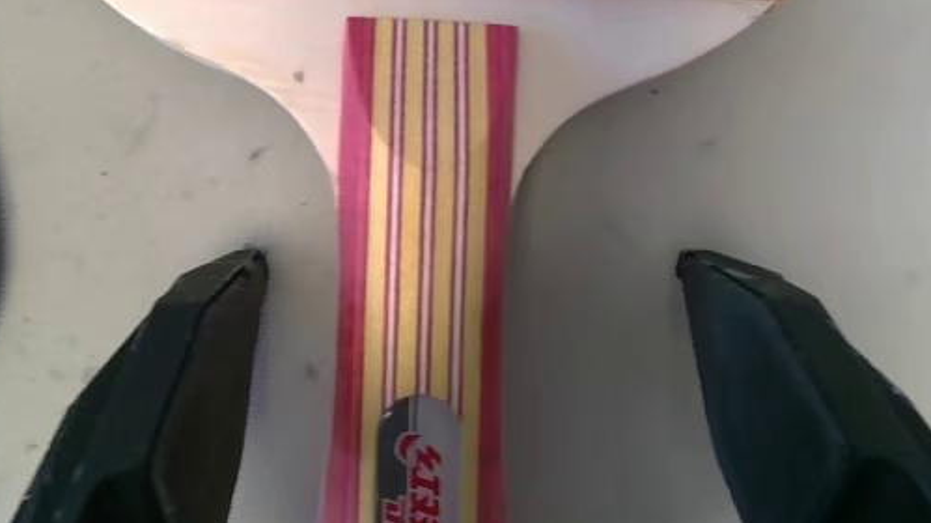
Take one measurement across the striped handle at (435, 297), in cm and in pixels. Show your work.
Actual size ≈ 2.2 cm
Edge pixels: (342, 296), (501, 299)
Size in pixels = sqrt((501 - 342)^2 + (299 - 296)^2) = 159 px
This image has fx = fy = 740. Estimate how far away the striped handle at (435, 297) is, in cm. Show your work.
Distance = focal length * actual size / size in pixels = 740 * 2.2 / 159 = 10.2 cm
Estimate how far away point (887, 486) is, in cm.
7.4
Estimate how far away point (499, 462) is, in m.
0.105
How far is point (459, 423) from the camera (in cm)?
10.4
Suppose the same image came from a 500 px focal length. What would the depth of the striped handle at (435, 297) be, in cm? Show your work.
Distance = focal length * actual size / size in pixels = 500 * 2.2 / 159 = 6.9 cm
